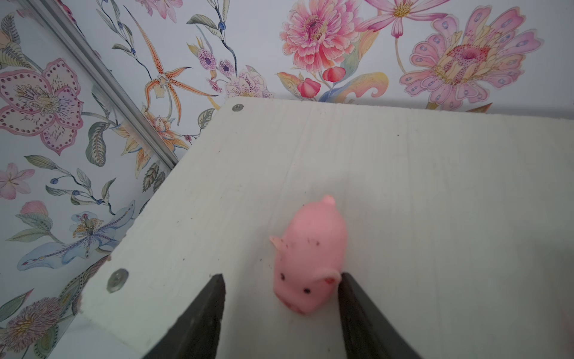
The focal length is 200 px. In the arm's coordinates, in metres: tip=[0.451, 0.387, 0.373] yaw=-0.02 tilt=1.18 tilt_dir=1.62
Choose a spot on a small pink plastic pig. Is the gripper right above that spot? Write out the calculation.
Small pink plastic pig: at (303, 294)
Spot straight below the gripper: (277, 284)
Gap right in the image ~ 0.012 m
Gap up in the image ~ -0.006 m
Image right, in the arm's axes = (cos(yaw), sin(yaw)) = (cos(-0.02), sin(-0.02)) = (1.000, -0.020)
Image up, in the arm's axes = (-sin(yaw), cos(yaw)) = (0.020, 1.000)
Move = gap right * image right + gap up * image up = 0.012 * (1.000, -0.020) + (-0.006) * (0.020, 1.000) = (0.012, -0.006) m
New position = tip + move = (0.451, 0.387) + (0.012, -0.006) = (0.463, 0.381) m
Distance to move = sqrt(0.012**2 + (-0.006)**2) = 0.013 m
Lined up (within 0.02 m)? 0.013 < 0.02, so yes
